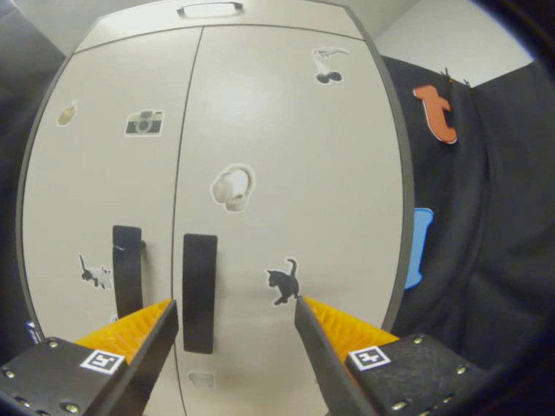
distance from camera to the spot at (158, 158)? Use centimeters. The camera is 22.3 cm from the spot at (158, 158).
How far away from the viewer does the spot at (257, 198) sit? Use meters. I'd estimate 0.233 m.
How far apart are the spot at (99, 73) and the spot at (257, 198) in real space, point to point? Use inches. Estimated: 12.9 in.
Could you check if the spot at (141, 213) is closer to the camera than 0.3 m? yes
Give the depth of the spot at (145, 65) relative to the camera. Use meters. It's roughly 0.224 m from the lens.
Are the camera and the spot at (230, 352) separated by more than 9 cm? yes
